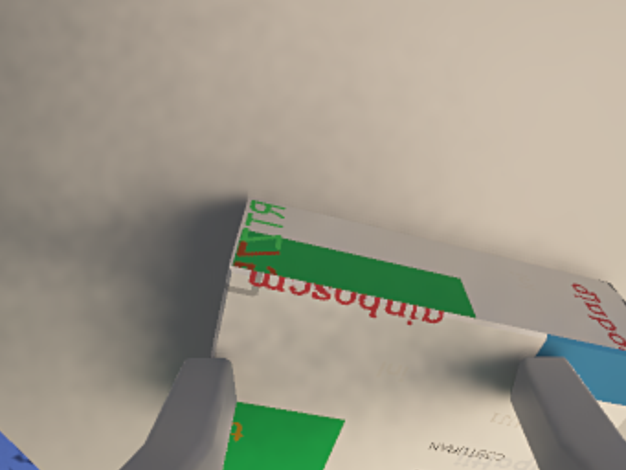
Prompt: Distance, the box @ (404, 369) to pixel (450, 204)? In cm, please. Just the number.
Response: 4.0

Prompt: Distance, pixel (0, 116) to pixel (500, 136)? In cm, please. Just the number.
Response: 10.7

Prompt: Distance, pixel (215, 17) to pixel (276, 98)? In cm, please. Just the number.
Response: 1.9

